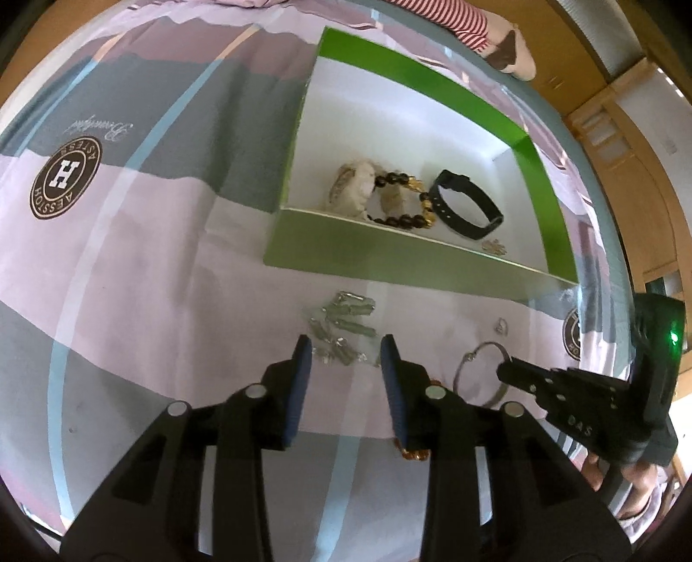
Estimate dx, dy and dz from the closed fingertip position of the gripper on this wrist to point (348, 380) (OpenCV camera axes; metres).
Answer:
(0.002, 0.031, 0.027)

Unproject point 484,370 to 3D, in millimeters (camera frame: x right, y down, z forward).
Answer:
(122, 84, 201)

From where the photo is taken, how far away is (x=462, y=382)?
189 millimetres

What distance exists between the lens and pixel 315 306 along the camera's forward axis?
0.16m

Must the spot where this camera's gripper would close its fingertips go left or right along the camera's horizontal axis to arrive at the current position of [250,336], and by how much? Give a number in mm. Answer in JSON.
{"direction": "left", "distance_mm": 54}

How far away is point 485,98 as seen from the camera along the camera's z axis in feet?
1.32

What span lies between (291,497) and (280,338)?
10.5cm

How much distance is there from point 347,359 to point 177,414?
0.11 meters

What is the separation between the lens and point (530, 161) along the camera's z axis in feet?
0.81

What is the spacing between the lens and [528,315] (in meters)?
0.25

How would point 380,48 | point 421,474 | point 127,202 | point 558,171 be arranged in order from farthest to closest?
point 558,171 → point 380,48 → point 421,474 → point 127,202

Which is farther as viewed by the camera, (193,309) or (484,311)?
(484,311)

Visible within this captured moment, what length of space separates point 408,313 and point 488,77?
68.3 cm

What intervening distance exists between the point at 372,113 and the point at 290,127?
96 millimetres

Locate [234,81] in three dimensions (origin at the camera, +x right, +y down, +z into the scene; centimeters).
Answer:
(-10.4, -18.1, 18.5)

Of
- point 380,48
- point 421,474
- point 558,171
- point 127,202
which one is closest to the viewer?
point 127,202

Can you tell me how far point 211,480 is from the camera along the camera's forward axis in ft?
0.34

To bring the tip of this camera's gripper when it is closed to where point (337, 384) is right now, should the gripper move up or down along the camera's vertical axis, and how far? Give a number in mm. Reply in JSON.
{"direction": "down", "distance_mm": 32}

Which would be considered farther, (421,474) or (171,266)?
(421,474)

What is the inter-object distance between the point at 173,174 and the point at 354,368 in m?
0.18

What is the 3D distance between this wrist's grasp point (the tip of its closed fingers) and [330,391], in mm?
43

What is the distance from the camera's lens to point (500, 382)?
20.5cm

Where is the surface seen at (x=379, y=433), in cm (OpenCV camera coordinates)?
(2.2, 10.5, 15.4)

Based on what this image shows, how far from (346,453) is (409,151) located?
26.3 cm

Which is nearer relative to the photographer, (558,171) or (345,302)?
(345,302)

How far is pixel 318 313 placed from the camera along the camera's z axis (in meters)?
0.16

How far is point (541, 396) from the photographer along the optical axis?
0.440 feet
